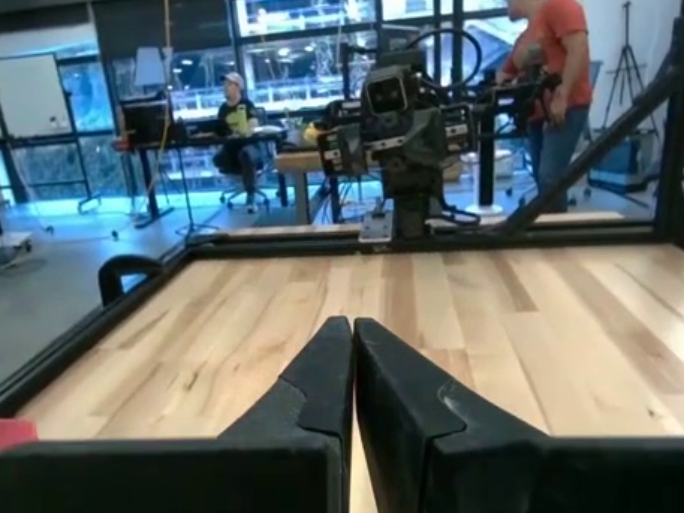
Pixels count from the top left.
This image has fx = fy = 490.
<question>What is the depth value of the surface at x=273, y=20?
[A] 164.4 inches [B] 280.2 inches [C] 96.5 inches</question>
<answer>A</answer>
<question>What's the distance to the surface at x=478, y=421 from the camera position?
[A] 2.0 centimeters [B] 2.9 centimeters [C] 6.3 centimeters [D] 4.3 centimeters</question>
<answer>C</answer>
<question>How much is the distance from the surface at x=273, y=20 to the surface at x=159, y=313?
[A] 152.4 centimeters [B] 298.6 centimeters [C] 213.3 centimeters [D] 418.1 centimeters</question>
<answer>D</answer>
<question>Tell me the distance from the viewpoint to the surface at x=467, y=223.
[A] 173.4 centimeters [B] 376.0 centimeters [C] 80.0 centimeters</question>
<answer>C</answer>
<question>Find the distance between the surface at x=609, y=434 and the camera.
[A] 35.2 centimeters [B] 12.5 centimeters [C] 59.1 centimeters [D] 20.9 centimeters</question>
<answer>A</answer>
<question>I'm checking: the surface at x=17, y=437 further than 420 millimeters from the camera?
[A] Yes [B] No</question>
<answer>B</answer>
